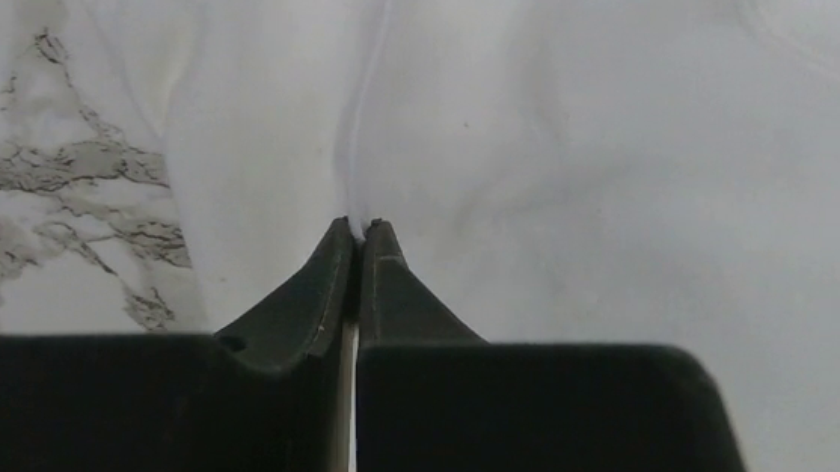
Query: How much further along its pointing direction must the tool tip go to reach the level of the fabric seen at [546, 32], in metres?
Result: Roughly 0.069 m ahead of the tips.
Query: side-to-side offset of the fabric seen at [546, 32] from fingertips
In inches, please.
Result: 2.2 in to the right, roughly.
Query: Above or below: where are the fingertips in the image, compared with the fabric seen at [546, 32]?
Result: In the image, the fingertips are below the fabric seen at [546, 32].
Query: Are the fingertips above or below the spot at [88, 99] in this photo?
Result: In the photo, the fingertips are below the spot at [88, 99].
